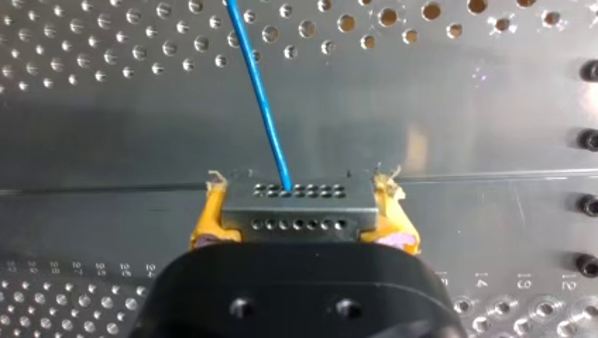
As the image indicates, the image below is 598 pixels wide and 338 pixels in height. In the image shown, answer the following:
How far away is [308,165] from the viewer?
232 mm

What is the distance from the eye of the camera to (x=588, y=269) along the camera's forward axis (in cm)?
20.4

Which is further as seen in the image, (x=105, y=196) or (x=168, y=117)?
(x=105, y=196)

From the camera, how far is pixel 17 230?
303 mm

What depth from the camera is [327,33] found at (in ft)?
0.700

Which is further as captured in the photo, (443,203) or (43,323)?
(43,323)

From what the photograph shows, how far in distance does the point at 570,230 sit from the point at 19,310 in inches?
14.60

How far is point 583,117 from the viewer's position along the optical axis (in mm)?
191

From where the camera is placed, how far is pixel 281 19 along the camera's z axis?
0.715ft

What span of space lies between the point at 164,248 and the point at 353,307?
222 millimetres

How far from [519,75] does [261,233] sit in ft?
0.486

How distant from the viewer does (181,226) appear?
0.866 feet

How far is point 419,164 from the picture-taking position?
21.6cm

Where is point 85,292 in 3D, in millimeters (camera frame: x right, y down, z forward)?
(-149, 83, 298)

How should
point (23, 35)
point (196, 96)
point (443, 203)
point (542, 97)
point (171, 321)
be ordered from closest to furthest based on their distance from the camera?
point (171, 321)
point (542, 97)
point (443, 203)
point (196, 96)
point (23, 35)

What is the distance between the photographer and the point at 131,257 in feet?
0.918

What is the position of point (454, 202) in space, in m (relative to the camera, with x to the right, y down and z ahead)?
(0.080, 0.014, 0.215)

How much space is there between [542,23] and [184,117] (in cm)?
18.7

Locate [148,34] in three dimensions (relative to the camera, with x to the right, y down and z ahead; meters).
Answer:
(-0.085, -0.079, 0.241)

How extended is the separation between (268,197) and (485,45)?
137 millimetres

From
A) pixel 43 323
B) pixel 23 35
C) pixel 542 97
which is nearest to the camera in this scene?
pixel 542 97

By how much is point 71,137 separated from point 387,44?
0.666ft

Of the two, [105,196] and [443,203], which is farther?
[105,196]
